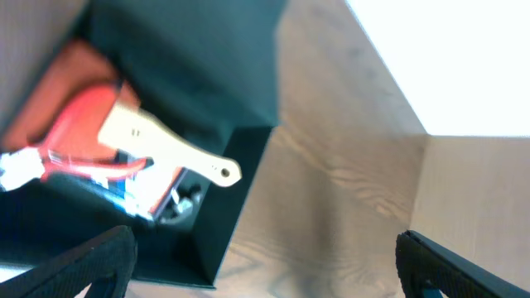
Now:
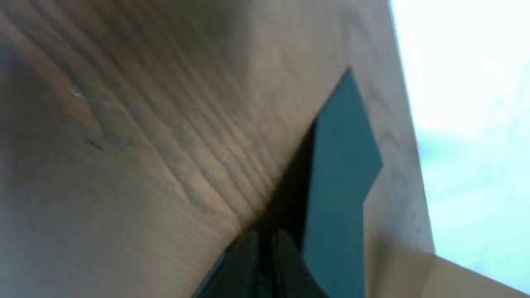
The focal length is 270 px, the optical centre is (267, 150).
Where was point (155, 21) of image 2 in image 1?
out of view
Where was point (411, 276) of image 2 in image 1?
[403, 148]
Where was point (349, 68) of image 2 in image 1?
out of view
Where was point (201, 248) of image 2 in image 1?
[38, 12]
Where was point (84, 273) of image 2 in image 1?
out of view
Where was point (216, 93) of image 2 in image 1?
out of view
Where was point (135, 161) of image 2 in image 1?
out of view
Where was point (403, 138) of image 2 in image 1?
out of view
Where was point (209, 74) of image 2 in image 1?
out of view
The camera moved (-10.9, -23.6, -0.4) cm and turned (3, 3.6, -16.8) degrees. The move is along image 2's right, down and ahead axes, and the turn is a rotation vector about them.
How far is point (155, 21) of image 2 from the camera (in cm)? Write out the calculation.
In image 1: out of view, so can't triangulate
Estimated depth ~ 15.7 cm
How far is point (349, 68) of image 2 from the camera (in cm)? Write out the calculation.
In image 1: out of view, so can't triangulate
Estimated depth ~ 31.3 cm
